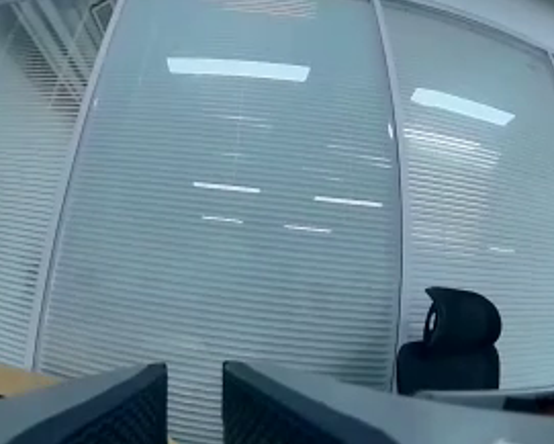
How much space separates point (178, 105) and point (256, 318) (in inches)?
28.82

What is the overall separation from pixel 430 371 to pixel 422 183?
597 millimetres

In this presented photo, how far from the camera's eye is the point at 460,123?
1.136m

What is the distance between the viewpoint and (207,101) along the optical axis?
38.76 inches

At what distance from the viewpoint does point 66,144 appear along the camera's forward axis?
33.96 inches

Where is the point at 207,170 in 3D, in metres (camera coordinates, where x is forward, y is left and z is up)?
(0.931, 0.212, 0.160)

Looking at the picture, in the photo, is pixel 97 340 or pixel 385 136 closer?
pixel 97 340

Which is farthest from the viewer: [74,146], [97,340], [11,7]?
[11,7]

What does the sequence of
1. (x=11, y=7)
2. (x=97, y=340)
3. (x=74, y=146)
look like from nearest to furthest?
(x=97, y=340) < (x=74, y=146) < (x=11, y=7)

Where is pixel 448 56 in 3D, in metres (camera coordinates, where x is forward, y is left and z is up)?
(1.218, -0.768, 0.690)

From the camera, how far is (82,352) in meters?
0.745

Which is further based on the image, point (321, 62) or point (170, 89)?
point (321, 62)

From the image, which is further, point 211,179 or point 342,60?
point 342,60

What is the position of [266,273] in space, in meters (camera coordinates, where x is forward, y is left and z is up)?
(0.895, 0.027, -0.148)

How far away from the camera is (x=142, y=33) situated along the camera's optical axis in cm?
101.0

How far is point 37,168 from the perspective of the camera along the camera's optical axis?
82.6 centimetres

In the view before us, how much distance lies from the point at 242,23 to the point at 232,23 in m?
0.040

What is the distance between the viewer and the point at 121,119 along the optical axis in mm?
919

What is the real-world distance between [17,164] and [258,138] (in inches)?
33.63

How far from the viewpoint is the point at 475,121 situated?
3.790ft

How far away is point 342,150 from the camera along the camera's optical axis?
102.3 cm

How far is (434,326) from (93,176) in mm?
1070

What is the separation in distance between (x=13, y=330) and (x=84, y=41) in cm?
113.3
